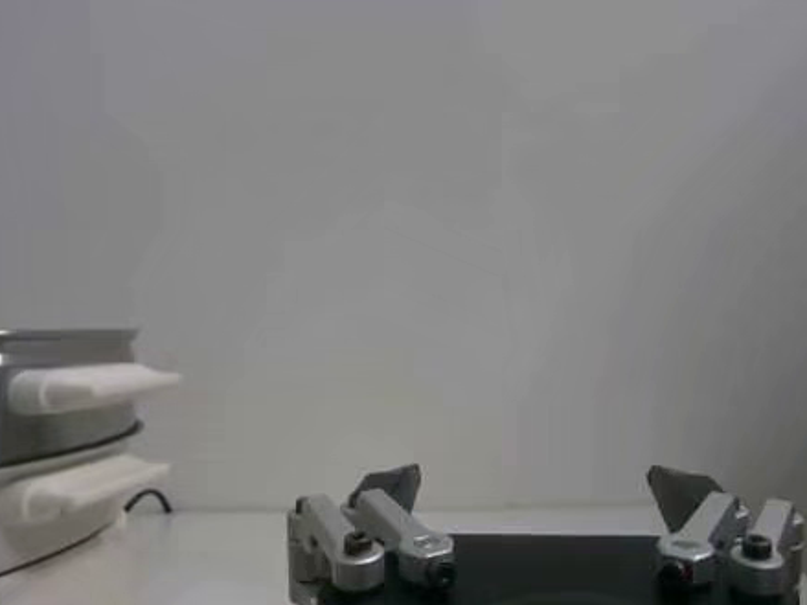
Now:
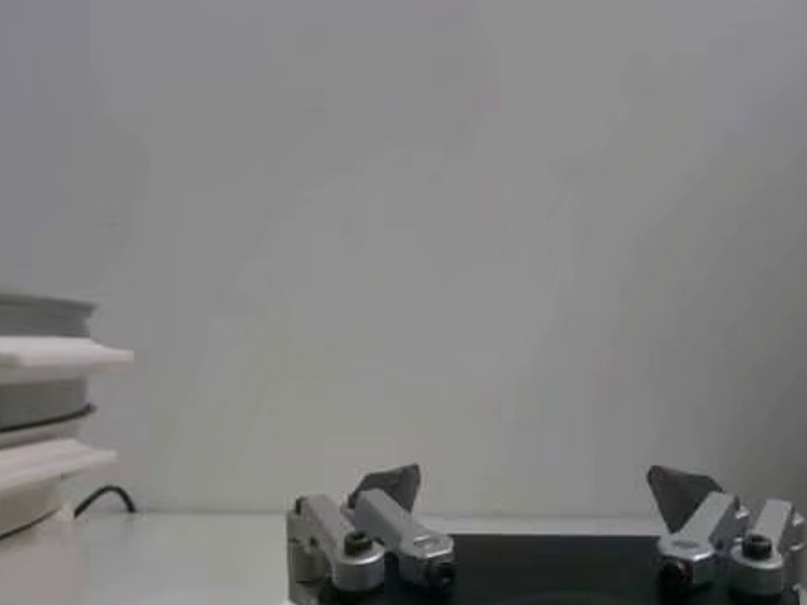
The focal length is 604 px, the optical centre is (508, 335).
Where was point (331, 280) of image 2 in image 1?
[347, 289]
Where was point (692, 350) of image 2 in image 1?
[692, 345]
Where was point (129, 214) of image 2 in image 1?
[152, 231]
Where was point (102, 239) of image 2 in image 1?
[127, 256]
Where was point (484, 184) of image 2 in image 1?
[490, 193]
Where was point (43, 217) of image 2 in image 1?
[71, 237]
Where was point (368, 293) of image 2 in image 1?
[382, 300]
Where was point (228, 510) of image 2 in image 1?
[257, 509]
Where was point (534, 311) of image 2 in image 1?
[540, 313]
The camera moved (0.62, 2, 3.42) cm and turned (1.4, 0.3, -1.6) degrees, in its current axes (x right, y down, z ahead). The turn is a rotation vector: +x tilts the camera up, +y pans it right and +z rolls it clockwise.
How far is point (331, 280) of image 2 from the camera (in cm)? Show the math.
In image 1: (347, 289)
Lens distortion: small
Corrected for the turn = (347, 289) rotated by (-1.4, -0.3, 1.6) degrees = (345, 299)
Shift in y = 299 - 280 = 19 px
Pixels from centre = 299 - 335 = -36 px
Depth = (focal length × move down - pixels from centre × move ahead) / shift = (604 × 2 - (-36) × 3.42) / 19 = (1208 - (-123.12)) / 19 = 1331.12 / 19 = 70.1 cm
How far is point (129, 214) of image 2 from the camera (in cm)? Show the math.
In image 1: (152, 231)
Lens distortion: small
Corrected for the turn = (152, 231) rotated by (-1.4, -0.3, 1.6) degrees = (152, 236)
Shift in x = 152 - 129 = 23 px
Pixels from centre = 152 - 508 = -356 px
Depth = (focal length × move right - pixels from centre × move ahead) / shift = (604 × 0.62 - (-356) × 3.42) / 23 = (374.48 - (-1217.52)) / 23 = 1592 / 23 = 69.2 cm
